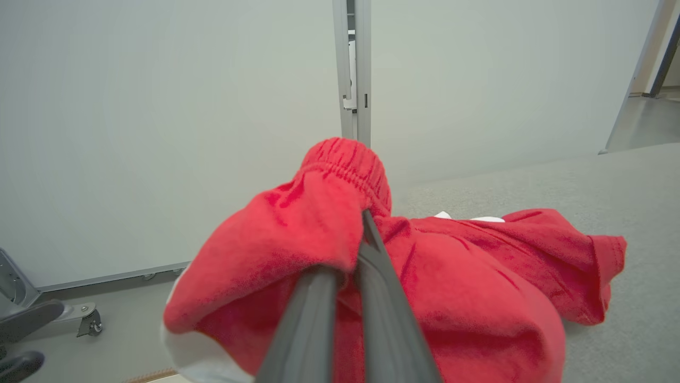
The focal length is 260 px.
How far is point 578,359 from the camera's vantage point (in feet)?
0.698

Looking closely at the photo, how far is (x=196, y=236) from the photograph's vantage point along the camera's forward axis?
75.3 centimetres

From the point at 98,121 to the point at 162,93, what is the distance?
162 millimetres

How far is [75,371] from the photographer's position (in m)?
0.551

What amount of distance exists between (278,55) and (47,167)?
61.3cm

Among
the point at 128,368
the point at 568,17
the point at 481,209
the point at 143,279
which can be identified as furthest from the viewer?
the point at 143,279

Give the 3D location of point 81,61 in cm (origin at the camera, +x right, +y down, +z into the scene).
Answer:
(-53.7, -27.0, 51.5)

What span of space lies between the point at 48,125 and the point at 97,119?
0.354 feet

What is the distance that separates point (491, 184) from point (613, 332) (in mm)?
309

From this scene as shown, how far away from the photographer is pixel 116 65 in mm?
533

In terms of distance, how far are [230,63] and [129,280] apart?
0.735 m

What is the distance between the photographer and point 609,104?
33.04 inches

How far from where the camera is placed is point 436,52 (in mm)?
665

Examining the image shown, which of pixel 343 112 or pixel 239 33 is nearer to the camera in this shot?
pixel 239 33

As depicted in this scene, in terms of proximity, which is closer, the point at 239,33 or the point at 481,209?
the point at 481,209

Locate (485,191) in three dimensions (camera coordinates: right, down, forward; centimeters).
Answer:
(27.0, 0.1, 47.7)

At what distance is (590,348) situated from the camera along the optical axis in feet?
0.721

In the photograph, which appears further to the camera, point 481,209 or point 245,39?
point 245,39

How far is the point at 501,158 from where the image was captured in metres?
0.855

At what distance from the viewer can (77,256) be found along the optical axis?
70.3cm

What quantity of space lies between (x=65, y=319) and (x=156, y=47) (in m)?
0.735

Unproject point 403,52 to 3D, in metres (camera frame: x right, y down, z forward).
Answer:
(0.162, -0.347, 0.651)

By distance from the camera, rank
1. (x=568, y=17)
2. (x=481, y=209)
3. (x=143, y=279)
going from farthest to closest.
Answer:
(x=143, y=279)
(x=568, y=17)
(x=481, y=209)
